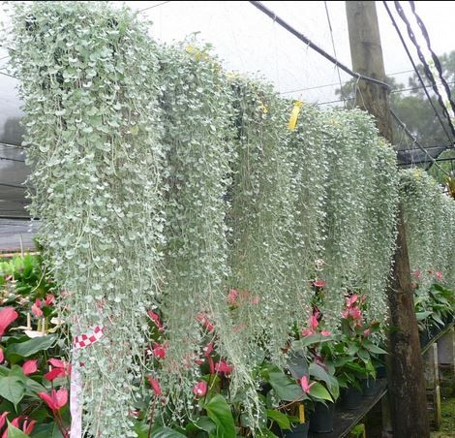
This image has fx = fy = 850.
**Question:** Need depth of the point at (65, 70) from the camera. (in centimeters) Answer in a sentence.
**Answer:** The depth of the point at (65, 70) is 206.8 cm.

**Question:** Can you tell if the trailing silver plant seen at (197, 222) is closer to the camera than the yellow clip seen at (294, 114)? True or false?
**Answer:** true

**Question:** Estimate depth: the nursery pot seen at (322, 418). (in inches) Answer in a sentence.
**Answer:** Seen from the camera, the nursery pot seen at (322, 418) lies at a depth of 127.7 in.

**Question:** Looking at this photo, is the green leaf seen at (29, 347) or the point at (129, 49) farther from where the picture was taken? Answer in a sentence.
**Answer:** In this photo, of the green leaf seen at (29, 347) and the point at (129, 49), the more distant one is the green leaf seen at (29, 347).

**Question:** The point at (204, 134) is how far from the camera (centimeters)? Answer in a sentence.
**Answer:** From where the picture was taken, the point at (204, 134) is about 234.0 cm away.

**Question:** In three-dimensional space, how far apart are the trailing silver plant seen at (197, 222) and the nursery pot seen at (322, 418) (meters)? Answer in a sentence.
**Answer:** Going straight from the trailing silver plant seen at (197, 222) to the nursery pot seen at (322, 418) covers 1.245 m.

